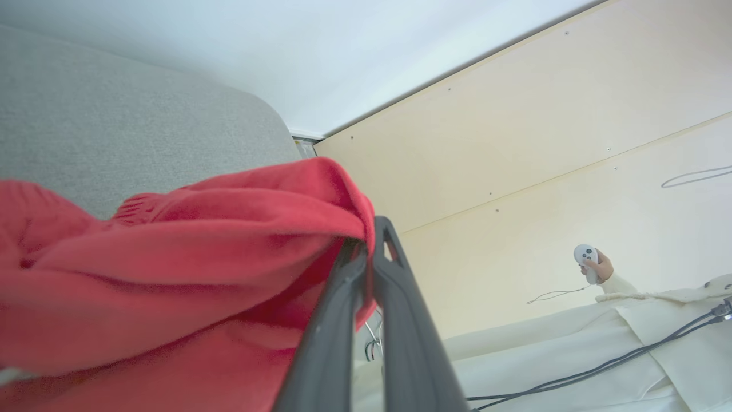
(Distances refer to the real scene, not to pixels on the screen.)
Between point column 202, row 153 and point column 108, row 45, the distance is 204 millimeters.
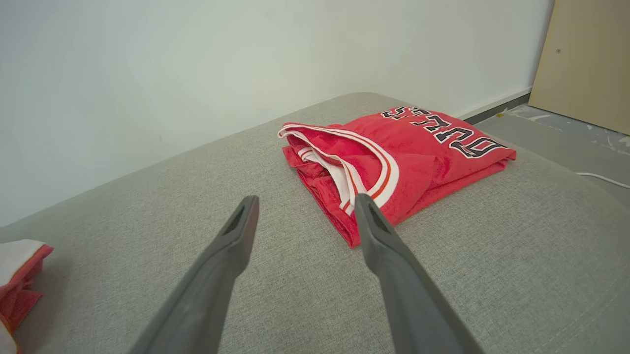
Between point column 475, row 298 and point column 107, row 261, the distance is 331 millimeters.
